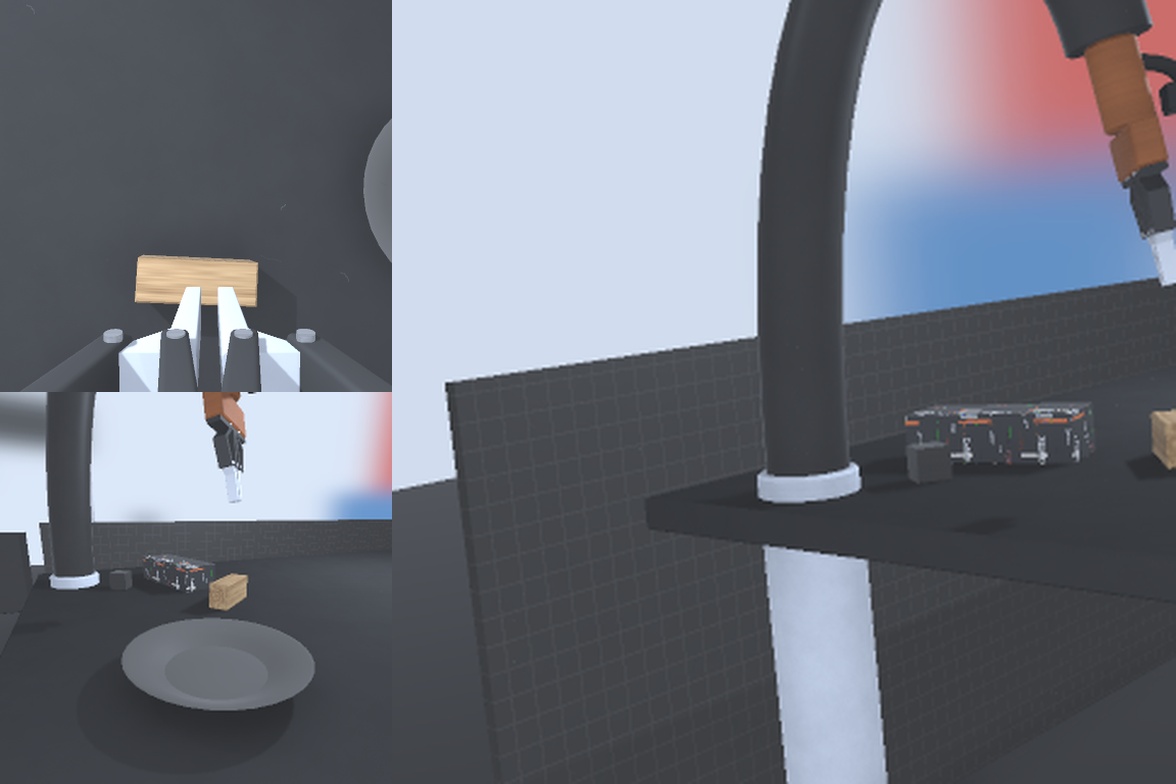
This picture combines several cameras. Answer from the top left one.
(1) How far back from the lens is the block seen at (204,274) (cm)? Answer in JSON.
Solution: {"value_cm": 25.4}
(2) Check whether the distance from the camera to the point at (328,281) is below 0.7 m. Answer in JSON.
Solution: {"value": true}
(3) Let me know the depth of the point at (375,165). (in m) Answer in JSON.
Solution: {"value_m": 0.285}
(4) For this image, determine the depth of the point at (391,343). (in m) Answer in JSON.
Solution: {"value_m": 0.290}
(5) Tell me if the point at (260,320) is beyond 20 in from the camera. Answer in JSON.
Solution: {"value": false}
